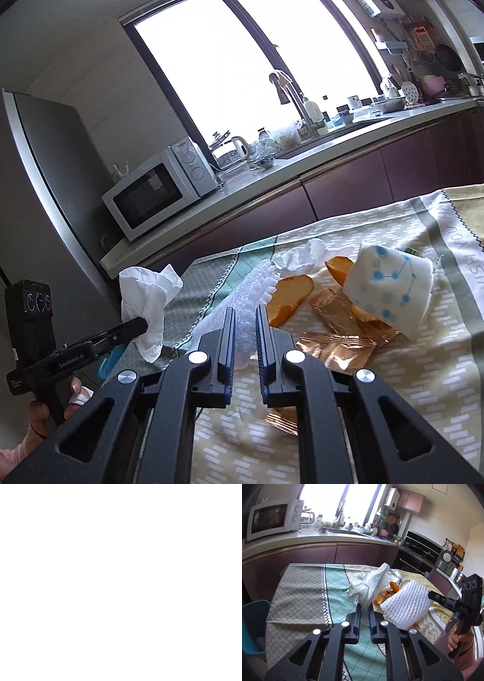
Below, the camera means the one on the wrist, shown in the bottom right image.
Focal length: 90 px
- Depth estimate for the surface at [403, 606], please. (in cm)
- The depth is 16.7 cm.
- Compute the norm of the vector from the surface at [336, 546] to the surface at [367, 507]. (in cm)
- Best guess: 143.9 cm.
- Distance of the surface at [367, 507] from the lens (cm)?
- I'd say 139.6 cm.
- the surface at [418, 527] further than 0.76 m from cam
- yes
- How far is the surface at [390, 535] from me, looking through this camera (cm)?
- About 194.3 cm.
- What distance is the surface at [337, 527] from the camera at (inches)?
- Roughly 39.9 in.
